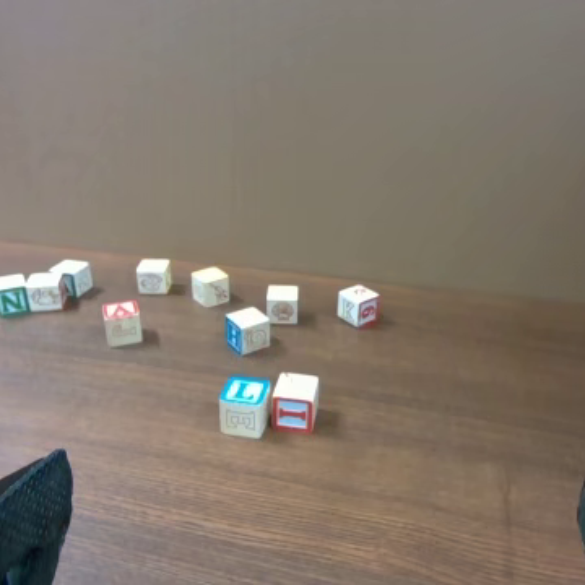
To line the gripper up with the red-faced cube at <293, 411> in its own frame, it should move 2.5 centimeters left and 16.5 centimeters down.
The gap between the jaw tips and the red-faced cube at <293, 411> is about 29.0 centimeters.
